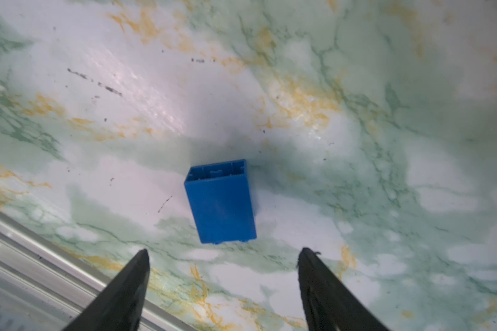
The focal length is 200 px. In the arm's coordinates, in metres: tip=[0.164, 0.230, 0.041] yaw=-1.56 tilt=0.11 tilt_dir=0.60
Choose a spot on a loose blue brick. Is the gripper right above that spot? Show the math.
Loose blue brick: at (221, 202)
Going straight down, the gripper lands at: (221, 232)
Offset right in the image: about 0.000 m
Offset up in the image: about 0.019 m
Image right, in the arm's axes = (cos(yaw), sin(yaw)) = (cos(-1.56), sin(-1.56)) = (0.011, -1.000)
Image up, in the arm's axes = (-sin(yaw), cos(yaw)) = (1.000, 0.011)
Move = offset right * image right + offset up * image up = 0.000 * (0.011, -1.000) + 0.019 * (1.000, 0.011) = (0.019, 0.000) m
Goal = tip + move = (0.164, 0.230) + (0.019, 0.000) = (0.183, 0.230) m
Length of the move = sqrt(0.019^2 + 0.000^2) = 0.019 m
Lined up (within 0.02 m)? 0.019 < 0.02, so yes
